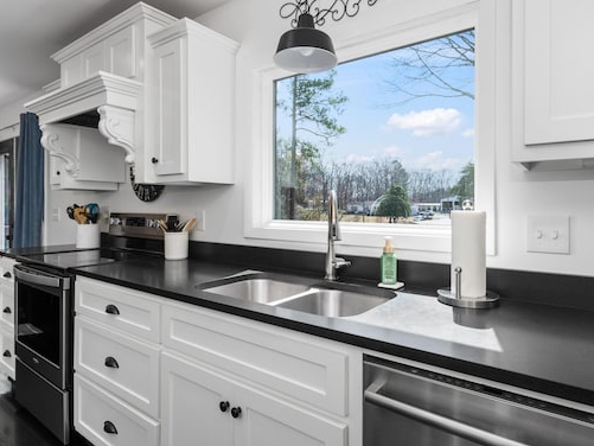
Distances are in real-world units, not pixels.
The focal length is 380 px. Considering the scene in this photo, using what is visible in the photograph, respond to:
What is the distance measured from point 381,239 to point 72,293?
158cm

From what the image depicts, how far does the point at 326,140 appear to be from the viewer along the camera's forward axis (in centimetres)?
207

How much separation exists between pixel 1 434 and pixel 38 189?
8.22 feet

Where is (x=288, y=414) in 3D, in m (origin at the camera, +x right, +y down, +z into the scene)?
(-0.02, 0.56, 1.14)

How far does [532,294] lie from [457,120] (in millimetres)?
766

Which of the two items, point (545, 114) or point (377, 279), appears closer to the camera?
point (545, 114)

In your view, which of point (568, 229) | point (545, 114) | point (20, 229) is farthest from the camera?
point (20, 229)

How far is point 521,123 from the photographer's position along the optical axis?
3.43ft

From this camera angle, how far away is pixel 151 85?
2.27m

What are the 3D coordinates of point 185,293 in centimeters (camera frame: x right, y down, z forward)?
(-40, 26, 146)

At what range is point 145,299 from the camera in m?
1.64

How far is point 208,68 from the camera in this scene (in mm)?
2149

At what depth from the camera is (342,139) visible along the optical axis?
6.56 ft

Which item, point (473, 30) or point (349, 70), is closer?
point (473, 30)

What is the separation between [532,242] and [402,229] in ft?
1.79

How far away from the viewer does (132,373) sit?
1.71 metres

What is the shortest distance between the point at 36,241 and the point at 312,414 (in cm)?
394

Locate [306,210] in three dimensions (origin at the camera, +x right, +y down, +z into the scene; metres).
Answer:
(0.06, -0.07, 2.14)

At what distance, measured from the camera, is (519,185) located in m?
1.31

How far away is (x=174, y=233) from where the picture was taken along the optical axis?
242 centimetres

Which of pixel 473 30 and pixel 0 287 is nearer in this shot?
pixel 473 30

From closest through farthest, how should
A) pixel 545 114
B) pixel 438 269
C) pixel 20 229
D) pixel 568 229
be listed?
pixel 545 114
pixel 568 229
pixel 438 269
pixel 20 229

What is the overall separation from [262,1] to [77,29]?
1.44 meters
